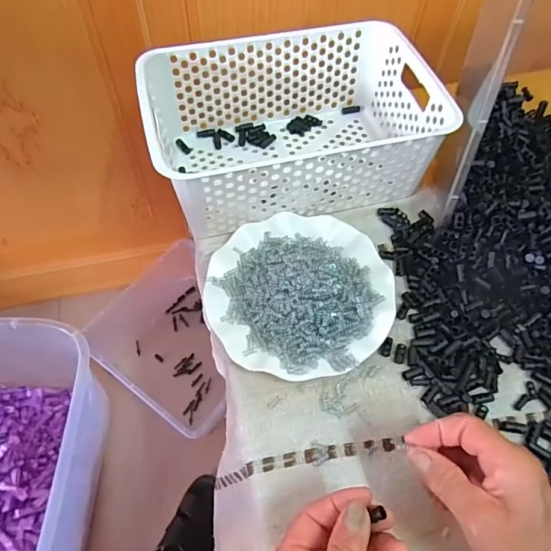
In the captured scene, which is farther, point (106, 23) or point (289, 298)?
point (106, 23)

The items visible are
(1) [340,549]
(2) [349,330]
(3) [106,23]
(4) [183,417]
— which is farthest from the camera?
(4) [183,417]

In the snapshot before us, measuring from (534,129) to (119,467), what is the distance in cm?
83.9

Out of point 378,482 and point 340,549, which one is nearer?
point 340,549

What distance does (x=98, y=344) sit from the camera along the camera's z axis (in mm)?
931

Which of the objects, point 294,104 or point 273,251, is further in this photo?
point 294,104

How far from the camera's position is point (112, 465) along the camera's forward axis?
83.0cm

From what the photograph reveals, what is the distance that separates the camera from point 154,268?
93.5cm

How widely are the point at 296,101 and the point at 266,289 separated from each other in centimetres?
29.2

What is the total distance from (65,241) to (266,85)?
528mm

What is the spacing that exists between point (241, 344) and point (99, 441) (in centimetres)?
53.9

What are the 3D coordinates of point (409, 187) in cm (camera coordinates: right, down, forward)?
(15.2, -10.0, 51.7)

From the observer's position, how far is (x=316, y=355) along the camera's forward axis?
1.357ft

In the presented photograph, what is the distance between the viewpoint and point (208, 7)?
577mm

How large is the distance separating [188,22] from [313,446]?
0.531 metres

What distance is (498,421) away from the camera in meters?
0.406

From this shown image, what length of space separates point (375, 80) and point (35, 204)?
59.7cm

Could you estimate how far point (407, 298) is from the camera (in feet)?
1.524

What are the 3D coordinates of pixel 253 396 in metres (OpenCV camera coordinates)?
(-0.020, 0.109, 0.412)

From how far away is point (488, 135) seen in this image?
485 mm

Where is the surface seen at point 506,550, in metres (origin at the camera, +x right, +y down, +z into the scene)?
(0.136, 0.162, 0.268)

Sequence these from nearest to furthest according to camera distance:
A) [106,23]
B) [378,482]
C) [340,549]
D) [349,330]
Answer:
[340,549], [378,482], [349,330], [106,23]

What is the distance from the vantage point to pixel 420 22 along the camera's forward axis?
0.661 m
